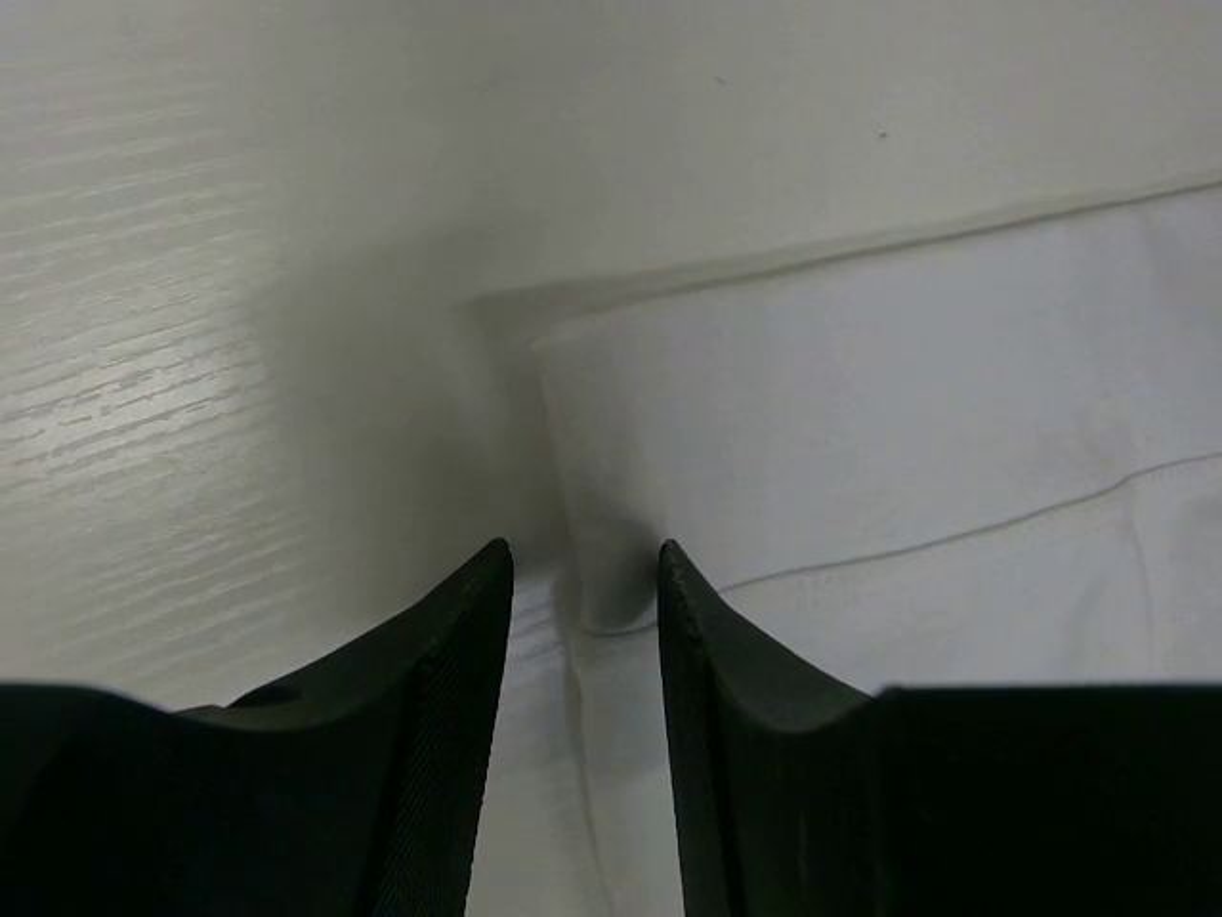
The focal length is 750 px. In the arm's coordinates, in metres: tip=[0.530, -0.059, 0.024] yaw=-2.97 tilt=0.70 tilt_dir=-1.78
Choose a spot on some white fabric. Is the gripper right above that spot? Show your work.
White fabric: pixel (936, 457)
Going straight down, the gripper lands at: (571, 538)
Error right in the picture ~ 0.088 m
Error up in the picture ~ 0.012 m
Picture right, in the arm's axes = (cos(yaw), sin(yaw)) = (cos(-2.97), sin(-2.97)) = (-0.985, -0.171)
Picture up, in the arm's axes = (-sin(yaw), cos(yaw)) = (0.171, -0.985)
Move = error right * picture right + error up * picture up = 0.088 * (-0.985, -0.171) + 0.012 * (0.171, -0.985) = (-0.085, -0.027) m
New position = tip + move = (0.530, -0.059) + (-0.085, -0.027) = (0.445, -0.086) m
Distance to move = sqrt((-0.085)**2 + (-0.027)**2) = 0.089 m
Lined up (within 0.02 m)? 0.089 >= 0.02, so no
